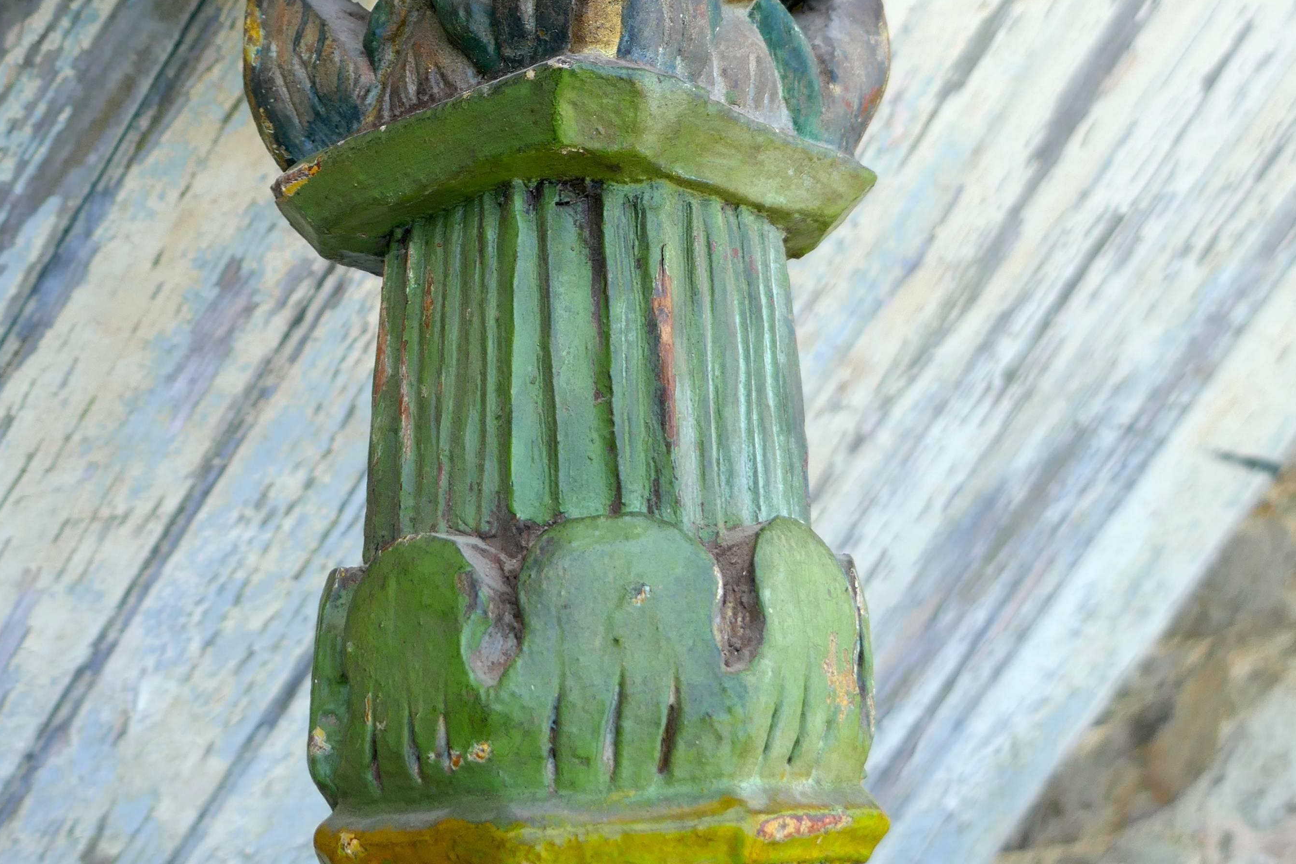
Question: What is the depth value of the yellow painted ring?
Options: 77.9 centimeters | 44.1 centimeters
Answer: 44.1 centimeters

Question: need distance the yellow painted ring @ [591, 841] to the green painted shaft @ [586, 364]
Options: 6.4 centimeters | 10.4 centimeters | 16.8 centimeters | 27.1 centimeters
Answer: 10.4 centimeters

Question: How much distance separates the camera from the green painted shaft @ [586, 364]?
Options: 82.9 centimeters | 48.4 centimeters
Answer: 48.4 centimeters

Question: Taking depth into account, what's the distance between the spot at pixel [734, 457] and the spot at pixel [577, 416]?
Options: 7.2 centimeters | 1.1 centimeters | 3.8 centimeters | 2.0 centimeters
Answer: 3.8 centimeters

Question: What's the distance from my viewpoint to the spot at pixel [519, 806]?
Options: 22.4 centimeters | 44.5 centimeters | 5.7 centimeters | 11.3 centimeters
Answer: 44.5 centimeters

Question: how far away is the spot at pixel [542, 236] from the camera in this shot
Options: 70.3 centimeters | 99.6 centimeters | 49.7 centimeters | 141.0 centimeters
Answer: 49.7 centimeters

